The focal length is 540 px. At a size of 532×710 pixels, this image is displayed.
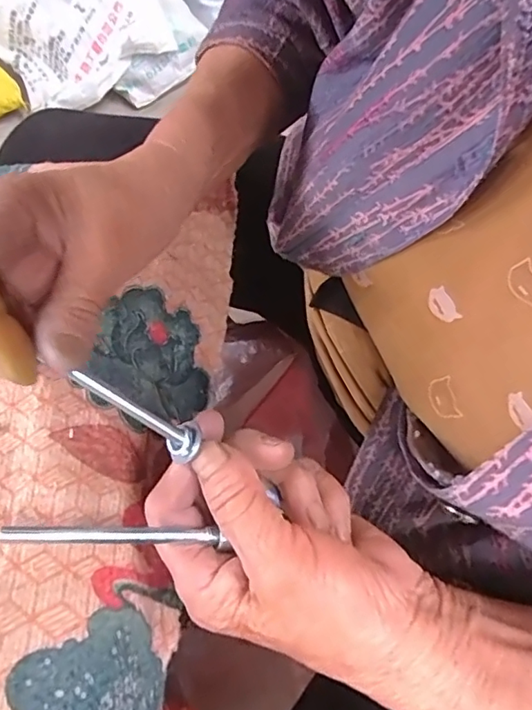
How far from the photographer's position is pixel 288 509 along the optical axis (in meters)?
0.244

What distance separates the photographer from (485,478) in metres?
0.209

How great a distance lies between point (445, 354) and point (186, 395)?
14.7 centimetres

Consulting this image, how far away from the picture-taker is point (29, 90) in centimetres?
133.7

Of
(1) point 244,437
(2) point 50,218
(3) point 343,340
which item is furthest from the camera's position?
(3) point 343,340

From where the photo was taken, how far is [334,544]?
0.220m

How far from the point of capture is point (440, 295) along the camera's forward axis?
0.833 feet

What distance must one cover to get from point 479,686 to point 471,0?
0.235 meters

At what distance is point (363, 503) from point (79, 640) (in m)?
0.152

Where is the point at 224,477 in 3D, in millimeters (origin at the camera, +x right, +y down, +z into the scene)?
(-18, 48, 222)

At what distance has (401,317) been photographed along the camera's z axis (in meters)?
0.274

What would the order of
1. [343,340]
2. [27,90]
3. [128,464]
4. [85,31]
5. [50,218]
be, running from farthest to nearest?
[27,90]
[85,31]
[343,340]
[128,464]
[50,218]

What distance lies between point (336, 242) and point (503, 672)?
189mm

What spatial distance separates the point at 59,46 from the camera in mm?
1235

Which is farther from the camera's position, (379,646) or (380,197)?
(380,197)

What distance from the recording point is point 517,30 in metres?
0.154

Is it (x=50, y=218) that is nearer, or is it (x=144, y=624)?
(x=50, y=218)

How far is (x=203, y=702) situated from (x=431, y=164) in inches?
16.46

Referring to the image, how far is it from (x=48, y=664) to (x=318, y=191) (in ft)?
0.757

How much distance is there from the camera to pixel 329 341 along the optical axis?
35.1 cm

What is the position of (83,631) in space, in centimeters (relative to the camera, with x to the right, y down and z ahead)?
(-7.5, 11.0, 22.6)

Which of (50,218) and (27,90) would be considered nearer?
(50,218)

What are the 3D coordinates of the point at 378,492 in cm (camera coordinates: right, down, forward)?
(5.7, 6.9, 30.0)
